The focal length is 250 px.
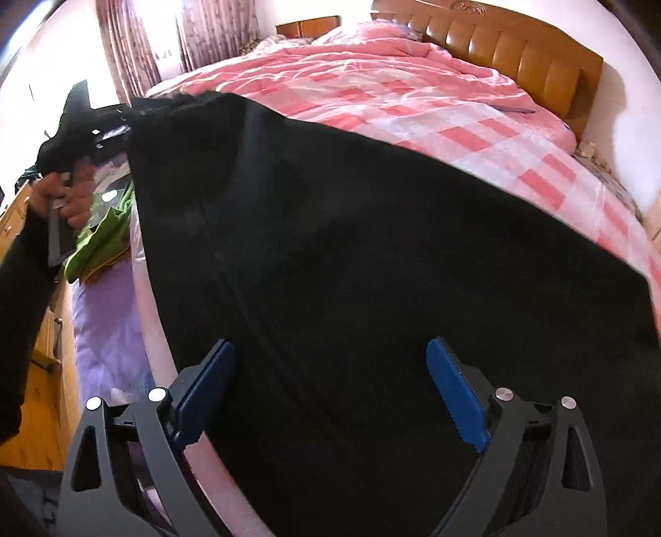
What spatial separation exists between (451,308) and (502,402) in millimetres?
73

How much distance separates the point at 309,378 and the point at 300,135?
0.694 feet

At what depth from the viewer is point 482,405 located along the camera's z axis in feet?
0.208

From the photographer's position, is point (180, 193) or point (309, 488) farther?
point (180, 193)

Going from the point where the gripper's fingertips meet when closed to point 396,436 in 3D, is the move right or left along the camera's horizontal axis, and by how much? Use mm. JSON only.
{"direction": "right", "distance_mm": 28}

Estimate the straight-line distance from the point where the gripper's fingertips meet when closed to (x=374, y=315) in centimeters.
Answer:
2.5

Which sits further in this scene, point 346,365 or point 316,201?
point 316,201

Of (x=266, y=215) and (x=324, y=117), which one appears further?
(x=324, y=117)

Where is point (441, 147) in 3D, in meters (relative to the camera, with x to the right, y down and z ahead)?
(0.119, -0.139, 0.236)

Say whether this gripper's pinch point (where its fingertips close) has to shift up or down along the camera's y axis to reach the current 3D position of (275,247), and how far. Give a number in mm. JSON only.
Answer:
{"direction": "up", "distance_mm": 54}

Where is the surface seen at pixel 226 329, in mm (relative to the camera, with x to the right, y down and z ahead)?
(-58, 30, 130)

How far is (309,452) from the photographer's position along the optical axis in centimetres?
9.5

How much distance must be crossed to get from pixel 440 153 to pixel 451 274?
15.9 cm

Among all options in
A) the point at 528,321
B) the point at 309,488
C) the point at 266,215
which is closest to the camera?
the point at 309,488

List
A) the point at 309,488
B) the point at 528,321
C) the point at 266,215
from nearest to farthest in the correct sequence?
the point at 309,488
the point at 528,321
the point at 266,215

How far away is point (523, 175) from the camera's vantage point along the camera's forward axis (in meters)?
0.208

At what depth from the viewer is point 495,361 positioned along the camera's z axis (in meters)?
0.110

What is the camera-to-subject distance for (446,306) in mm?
130

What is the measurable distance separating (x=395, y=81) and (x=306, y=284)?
1.641 ft

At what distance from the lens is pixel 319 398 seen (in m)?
0.109

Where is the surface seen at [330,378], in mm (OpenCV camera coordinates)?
(-1, 50, 114)

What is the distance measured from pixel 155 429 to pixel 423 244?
162 mm

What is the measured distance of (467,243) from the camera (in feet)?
0.494

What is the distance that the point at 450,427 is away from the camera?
9.6 cm

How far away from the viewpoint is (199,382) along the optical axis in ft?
0.260

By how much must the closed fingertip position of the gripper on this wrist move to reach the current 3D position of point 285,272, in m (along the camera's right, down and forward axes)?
(-0.029, -0.038, 0.018)

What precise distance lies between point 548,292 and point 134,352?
39.3cm
